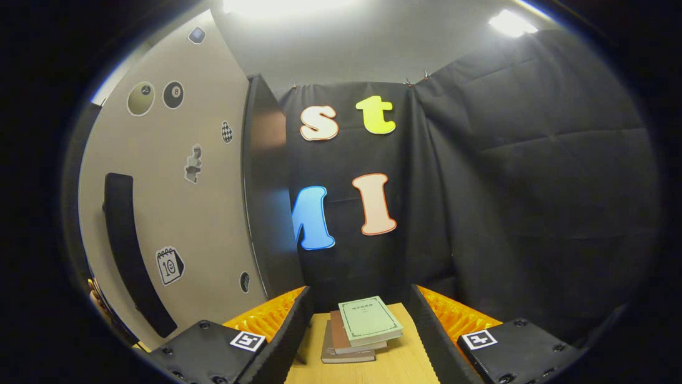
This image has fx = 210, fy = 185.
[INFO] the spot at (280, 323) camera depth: 8.6 centimeters
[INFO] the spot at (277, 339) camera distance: 6.8 centimeters
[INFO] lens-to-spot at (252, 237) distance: 35.3 centimeters
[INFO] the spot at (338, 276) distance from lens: 76.7 centimeters
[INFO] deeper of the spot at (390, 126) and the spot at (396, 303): the spot at (390, 126)
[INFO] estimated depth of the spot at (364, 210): 80.9 centimeters
